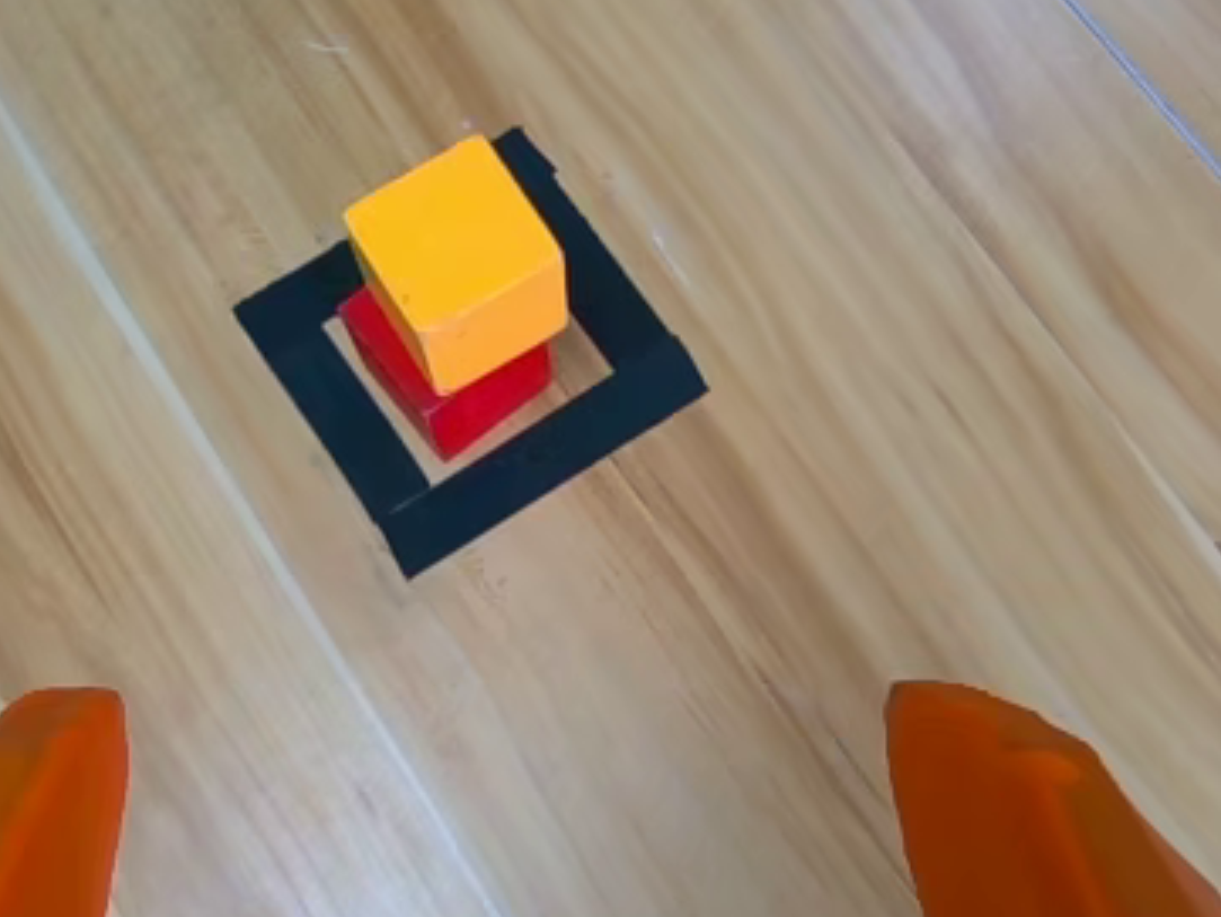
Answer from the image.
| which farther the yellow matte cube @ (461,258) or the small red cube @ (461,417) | The small red cube |
